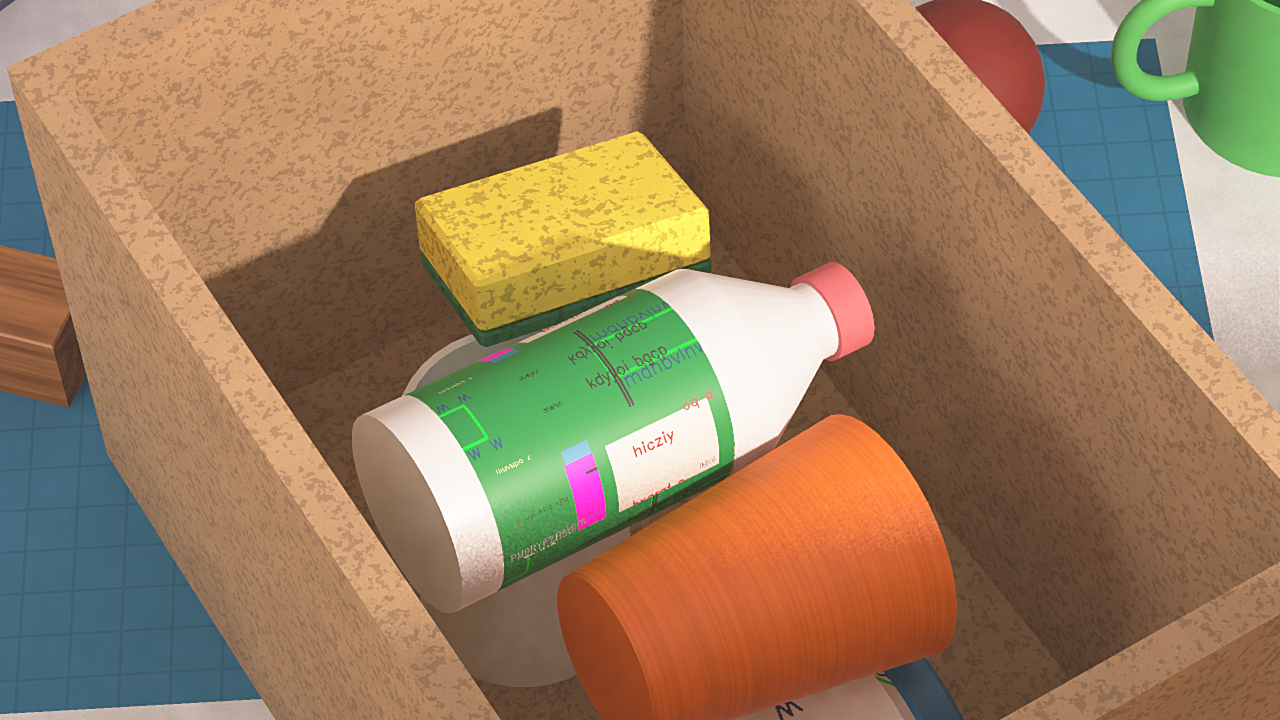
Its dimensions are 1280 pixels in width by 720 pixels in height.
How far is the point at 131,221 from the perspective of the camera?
1036mm

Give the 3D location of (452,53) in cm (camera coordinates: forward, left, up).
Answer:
(117.0, 6.6, 10.7)

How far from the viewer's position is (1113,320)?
1022 mm

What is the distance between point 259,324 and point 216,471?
0.535 feet

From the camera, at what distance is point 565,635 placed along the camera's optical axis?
1059 millimetres

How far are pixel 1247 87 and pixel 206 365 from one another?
1.553ft

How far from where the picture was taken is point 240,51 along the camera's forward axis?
1108 mm

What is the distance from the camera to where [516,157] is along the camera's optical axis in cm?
123.4

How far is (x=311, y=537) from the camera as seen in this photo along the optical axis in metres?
0.977

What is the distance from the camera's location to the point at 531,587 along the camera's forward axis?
44.60 inches

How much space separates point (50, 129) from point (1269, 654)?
411mm

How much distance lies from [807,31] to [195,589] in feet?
0.991

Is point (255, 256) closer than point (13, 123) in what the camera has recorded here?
Yes

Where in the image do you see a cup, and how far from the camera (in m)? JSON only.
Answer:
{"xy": [765, 586], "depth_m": 1.021}

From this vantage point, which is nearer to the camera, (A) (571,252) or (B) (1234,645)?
(B) (1234,645)

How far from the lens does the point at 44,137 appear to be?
3.510 ft

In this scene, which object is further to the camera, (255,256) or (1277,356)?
(1277,356)

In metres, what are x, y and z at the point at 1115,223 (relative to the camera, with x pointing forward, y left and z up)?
(1.307, -0.186, 0.053)
